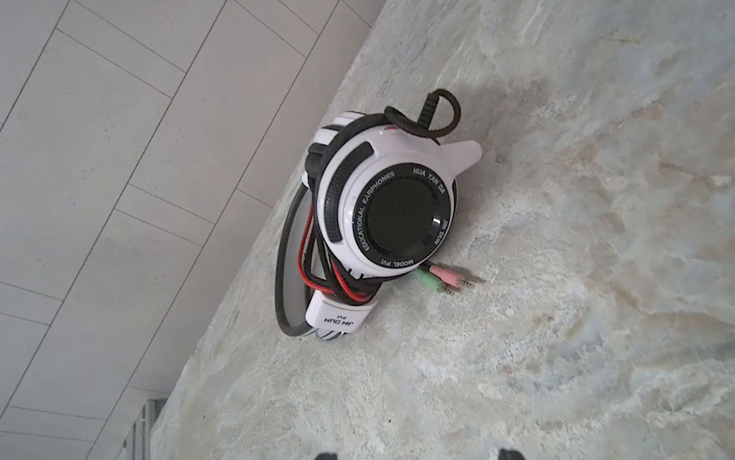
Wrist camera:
Does the camera see pixel <234, 172> from a shorter distance than pixel <407, 367>? Return a boolean. Answer: false
Camera-to-pixel <547, 326> range, in cm? Just the number. Answer: 21.8
Find the distance between pixel <286, 18> and the camera. Report lengths in cm. Just the number. Answer: 62.0
which one closer to camera, pixel <147, 172> or pixel <651, 123>? Answer: pixel <651, 123>
